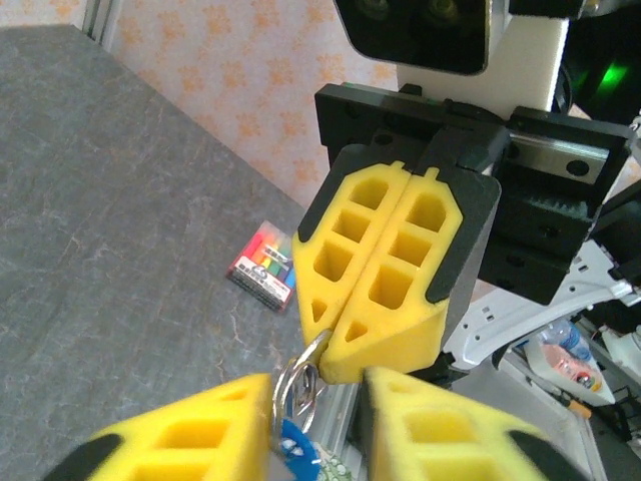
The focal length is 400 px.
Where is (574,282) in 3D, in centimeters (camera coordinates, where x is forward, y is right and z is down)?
(40.2, 26.6, 4.2)

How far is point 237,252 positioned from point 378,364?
0.495 meters

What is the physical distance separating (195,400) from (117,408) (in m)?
0.359

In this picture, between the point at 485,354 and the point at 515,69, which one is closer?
the point at 515,69

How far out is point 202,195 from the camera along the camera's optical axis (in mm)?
621

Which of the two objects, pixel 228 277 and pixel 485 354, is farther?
pixel 228 277

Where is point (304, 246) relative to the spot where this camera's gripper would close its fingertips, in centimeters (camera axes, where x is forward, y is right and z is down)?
(2.7, -0.4, -3.3)

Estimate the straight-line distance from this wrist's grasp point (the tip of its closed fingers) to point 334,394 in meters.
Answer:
0.457

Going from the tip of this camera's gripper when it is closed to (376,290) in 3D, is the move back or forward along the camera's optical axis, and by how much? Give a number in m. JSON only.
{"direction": "forward", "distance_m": 0.019}

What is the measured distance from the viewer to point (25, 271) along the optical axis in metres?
0.398

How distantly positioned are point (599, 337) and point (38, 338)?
142.0 centimetres

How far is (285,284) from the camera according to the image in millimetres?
576

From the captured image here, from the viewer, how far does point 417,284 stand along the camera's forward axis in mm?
106

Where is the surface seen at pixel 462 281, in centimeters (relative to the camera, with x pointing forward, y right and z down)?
(10.9, 4.1, 1.1)

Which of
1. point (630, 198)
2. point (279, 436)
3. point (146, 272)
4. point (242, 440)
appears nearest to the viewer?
point (242, 440)

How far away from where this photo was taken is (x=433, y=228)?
0.120 metres

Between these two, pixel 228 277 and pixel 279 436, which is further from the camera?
pixel 228 277

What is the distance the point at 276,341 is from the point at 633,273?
399 millimetres

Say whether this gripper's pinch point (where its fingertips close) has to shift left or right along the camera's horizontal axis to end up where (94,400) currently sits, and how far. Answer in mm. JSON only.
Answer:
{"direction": "left", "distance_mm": 206}

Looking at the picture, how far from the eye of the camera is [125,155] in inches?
22.83

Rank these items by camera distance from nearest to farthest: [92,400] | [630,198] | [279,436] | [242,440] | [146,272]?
[242,440] → [279,436] → [92,400] → [630,198] → [146,272]

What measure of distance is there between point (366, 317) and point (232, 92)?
735mm

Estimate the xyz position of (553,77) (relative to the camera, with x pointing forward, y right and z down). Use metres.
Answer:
(0.117, 0.071, -0.049)

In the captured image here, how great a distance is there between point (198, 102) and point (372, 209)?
761mm

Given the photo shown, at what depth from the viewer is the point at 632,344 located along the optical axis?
3.782ft

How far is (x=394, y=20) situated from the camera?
10.3 cm

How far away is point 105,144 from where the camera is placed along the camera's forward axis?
57.2 centimetres
